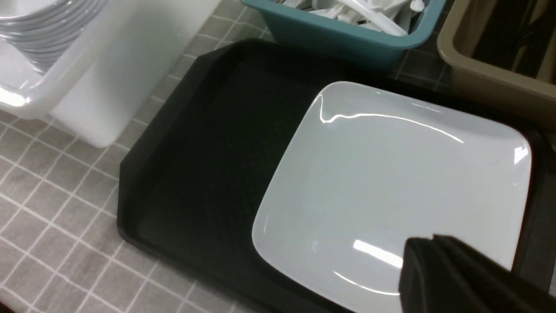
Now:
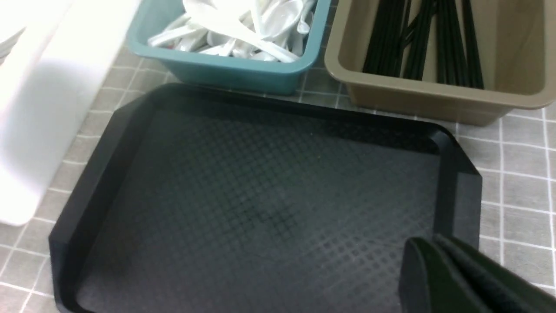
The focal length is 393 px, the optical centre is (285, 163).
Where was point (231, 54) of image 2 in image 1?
[336, 19]
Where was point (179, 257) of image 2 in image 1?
[241, 210]
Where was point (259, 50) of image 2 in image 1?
[365, 21]
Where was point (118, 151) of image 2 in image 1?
[203, 96]
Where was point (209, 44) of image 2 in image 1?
[313, 7]
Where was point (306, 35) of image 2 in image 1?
[416, 14]
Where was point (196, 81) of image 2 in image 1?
[291, 43]
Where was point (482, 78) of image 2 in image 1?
out of view
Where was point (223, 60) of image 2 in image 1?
[327, 21]
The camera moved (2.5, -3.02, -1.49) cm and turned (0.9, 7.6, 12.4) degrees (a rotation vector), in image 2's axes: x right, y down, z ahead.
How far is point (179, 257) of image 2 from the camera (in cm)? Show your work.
In image 1: (241, 210)
Lens distortion: small
Without the rotation = (241, 210) rotated by (-0.9, -7.6, -12.4) degrees = (200, 232)
Shift in y = 232 − 257 = -25 px
Pixels from centre = 232 − 163 = 69 px
Depth = (focal length × move down − pixels from centre × move ahead) / shift = (393 × (-3.02) − 69 × (-1.49)) / (-25) = (-1186.86 − (-102.81)) / (-25) = -1084.05 / (-25) = 43.4 cm
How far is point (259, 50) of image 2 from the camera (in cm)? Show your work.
In image 1: (365, 21)
Lens distortion: small
Without the rotation = (365, 21) rotated by (-0.9, -7.6, -12.4) degrees = (281, 22)
Shift in y = 22 − 50 = -28 px
Pixels from centre = 22 − 163 = -141 px
Depth = (focal length × move down − pixels from centre × move ahead) / shift = (393 × (-3.02) − (-141) × (-1.49)) / (-28) = (-1186.86 − 210.09) / (-28) = -1396.95 / (-28) = 49.9 cm
